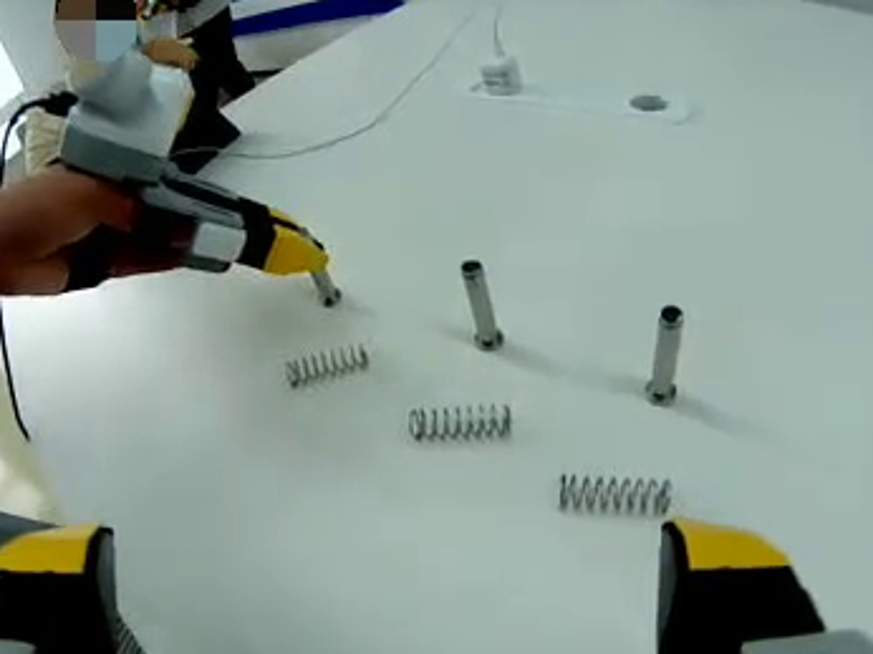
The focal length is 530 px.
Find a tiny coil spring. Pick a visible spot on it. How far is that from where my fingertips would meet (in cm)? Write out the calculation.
Where the fingertips would meet: pixel (404, 524), depth ~ 12.5 cm
Tiny coil spring: pixel (432, 420), depth ~ 26.9 cm
Ahead = object depth - fingertip depth = 26.9 - 12.5 = 14.4 cm
Right of the fingertips ~ 1.9 cm
Down from the fingertips ~ 1.0 cm
Straight-line distance = sqrt(ahead**2 + right**2 + down**2) = sqrt(14.4**2 + 1.9**2 + 1.0**2) = 14.6 cm
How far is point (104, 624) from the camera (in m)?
0.072
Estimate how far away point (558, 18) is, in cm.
74.3
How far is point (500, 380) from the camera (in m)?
0.281
